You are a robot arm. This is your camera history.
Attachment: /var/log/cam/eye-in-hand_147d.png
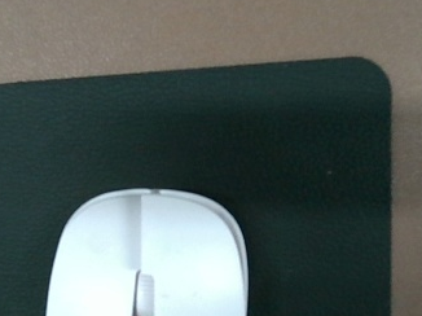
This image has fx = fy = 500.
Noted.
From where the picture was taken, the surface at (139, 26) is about 6 inches away.
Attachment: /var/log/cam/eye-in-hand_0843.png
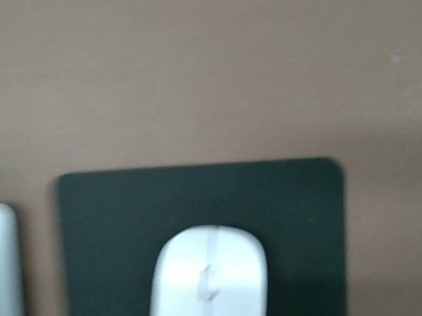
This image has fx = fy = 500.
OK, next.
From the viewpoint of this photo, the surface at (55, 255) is 11 inches away.
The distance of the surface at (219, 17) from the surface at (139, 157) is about 3 inches.
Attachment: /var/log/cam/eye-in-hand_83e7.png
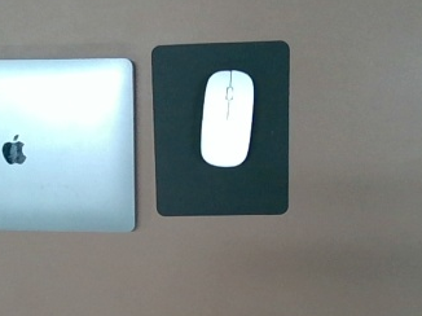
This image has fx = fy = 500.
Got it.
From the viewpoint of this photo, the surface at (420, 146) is 25 inches away.
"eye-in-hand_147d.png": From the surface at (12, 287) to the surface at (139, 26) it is 4 inches.
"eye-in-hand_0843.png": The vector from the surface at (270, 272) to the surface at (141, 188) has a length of 3 inches.
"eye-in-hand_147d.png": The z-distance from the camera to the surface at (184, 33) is 6 inches.
